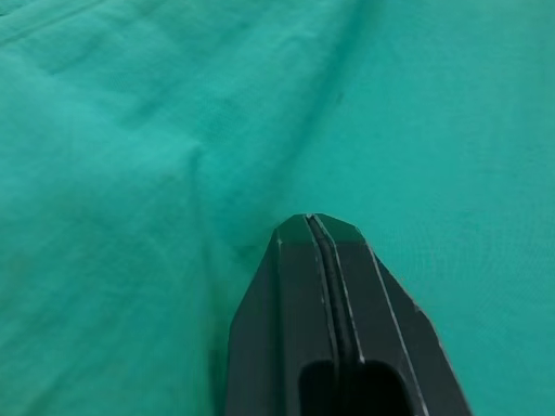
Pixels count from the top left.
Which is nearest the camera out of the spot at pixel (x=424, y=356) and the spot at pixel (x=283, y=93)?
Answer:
the spot at pixel (x=424, y=356)
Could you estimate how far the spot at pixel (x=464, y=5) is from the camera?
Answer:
around 5.0 inches
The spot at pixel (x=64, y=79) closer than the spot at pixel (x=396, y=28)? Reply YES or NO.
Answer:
YES
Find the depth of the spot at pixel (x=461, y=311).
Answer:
around 3.5 inches
